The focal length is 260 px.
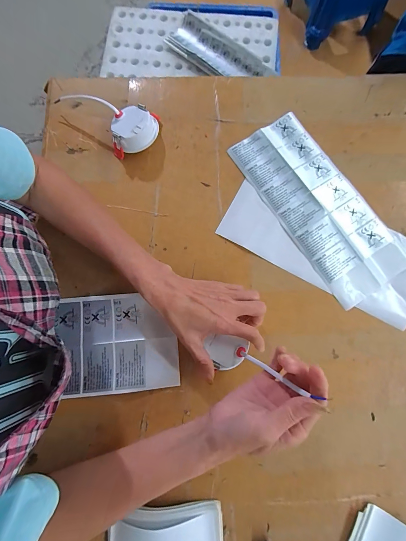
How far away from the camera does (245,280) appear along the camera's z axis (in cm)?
37.7

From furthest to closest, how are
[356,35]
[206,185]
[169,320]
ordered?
[356,35], [206,185], [169,320]

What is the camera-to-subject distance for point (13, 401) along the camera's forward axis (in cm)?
20.8

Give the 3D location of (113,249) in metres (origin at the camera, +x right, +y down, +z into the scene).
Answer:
(-0.107, -0.025, 0.315)

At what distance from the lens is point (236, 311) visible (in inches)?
12.46

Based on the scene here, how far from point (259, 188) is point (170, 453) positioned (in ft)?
1.181

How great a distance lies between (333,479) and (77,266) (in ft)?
1.439

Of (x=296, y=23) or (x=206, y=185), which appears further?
(x=296, y=23)

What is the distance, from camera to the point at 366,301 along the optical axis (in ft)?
1.215

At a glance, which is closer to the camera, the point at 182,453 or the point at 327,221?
the point at 182,453

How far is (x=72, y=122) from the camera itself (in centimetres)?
41.8

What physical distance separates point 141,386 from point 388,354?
33.7 cm

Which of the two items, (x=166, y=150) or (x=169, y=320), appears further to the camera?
(x=166, y=150)

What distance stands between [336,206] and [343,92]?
0.631 feet

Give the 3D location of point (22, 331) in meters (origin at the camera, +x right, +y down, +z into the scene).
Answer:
(-0.150, 0.051, 0.217)

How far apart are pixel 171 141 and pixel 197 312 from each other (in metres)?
0.282

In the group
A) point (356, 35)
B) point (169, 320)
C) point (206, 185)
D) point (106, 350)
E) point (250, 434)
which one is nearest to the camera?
point (250, 434)

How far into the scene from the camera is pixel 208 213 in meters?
0.393

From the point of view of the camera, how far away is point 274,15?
0.909m

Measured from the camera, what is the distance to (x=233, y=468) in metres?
0.333

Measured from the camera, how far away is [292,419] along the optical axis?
24.1cm

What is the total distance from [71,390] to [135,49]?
1.056 meters

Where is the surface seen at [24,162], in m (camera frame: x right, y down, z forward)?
(-0.200, -0.120, 0.293)
